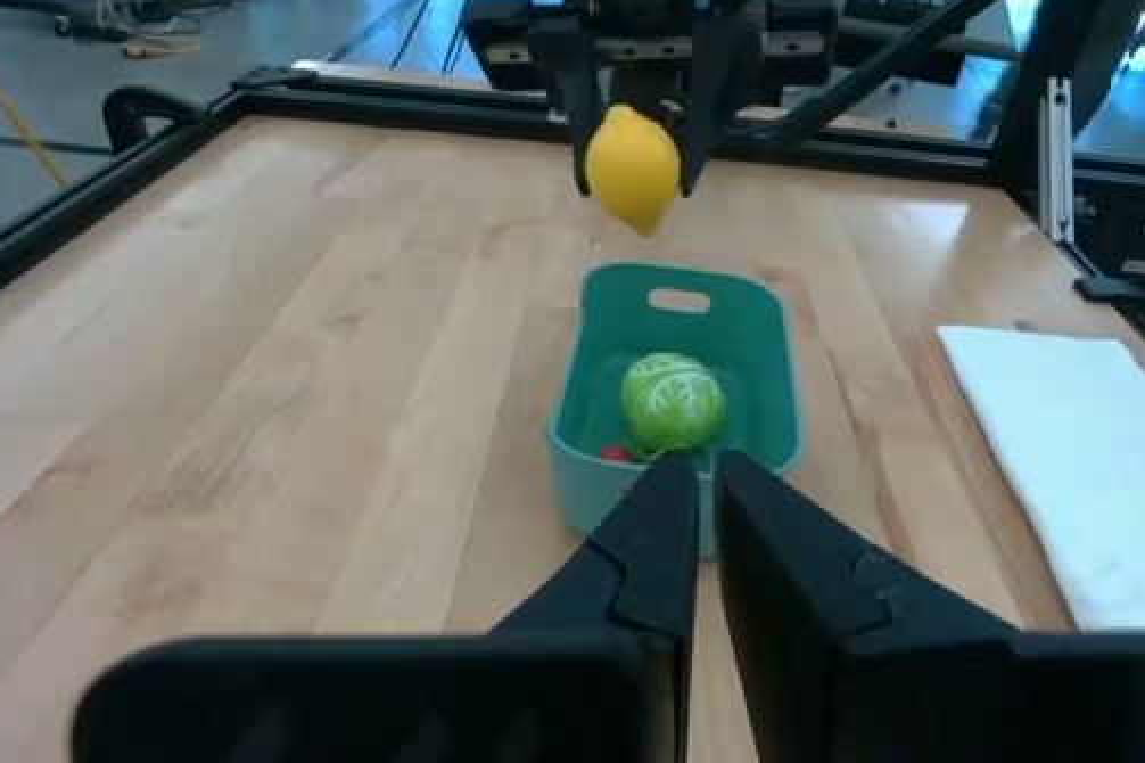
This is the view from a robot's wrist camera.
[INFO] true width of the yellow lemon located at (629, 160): 4.2cm
